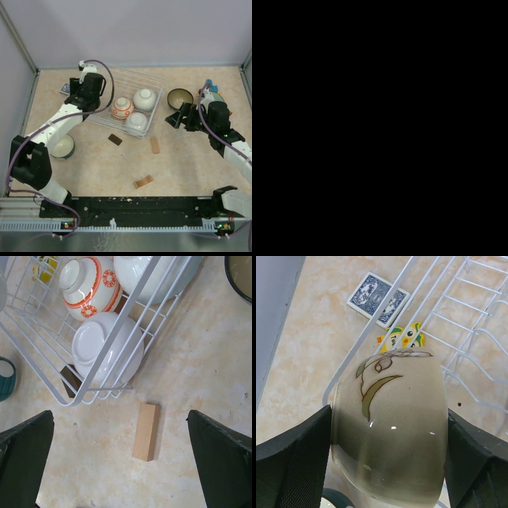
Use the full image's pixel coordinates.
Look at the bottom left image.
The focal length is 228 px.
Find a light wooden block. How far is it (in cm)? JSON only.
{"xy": [147, 431], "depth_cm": 30.3}
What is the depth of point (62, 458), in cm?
41.6
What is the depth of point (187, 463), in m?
0.280
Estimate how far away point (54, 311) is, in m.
0.497
